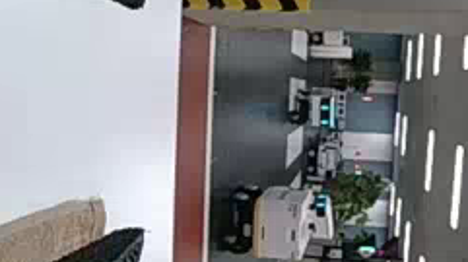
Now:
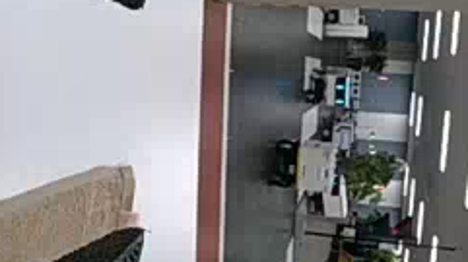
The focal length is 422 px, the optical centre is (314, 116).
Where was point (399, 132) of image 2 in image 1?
[384, 152]
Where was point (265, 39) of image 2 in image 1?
[249, 61]
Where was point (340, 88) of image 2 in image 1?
[325, 108]
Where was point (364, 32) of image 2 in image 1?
[348, 53]
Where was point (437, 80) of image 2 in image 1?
[421, 100]
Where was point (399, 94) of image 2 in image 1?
[383, 113]
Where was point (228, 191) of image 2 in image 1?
[211, 214]
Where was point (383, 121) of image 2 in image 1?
[368, 140]
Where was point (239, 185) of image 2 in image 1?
[223, 208]
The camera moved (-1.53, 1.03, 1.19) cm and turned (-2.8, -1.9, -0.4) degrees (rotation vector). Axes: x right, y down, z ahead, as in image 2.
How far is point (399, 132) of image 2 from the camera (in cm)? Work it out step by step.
In image 1: (384, 152)
Lens distortion: small
With the camera's turn undone = (384, 152) rotated by (2.8, 1.9, 0.4) degrees = (398, 132)
Shift in x = 398 − 399 = -1 px, too small to triangulate
Depth by eye ≈ 964.3 cm
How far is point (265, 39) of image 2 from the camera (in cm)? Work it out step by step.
In image 1: (249, 61)
Lens distortion: small
With the camera's turn undone = (249, 61) rotated by (2.8, 1.9, 0.4) degrees = (263, 40)
Shift in x = 263 − 265 = -2 px, too small to triangulate
Depth by eye ≈ 414.7 cm
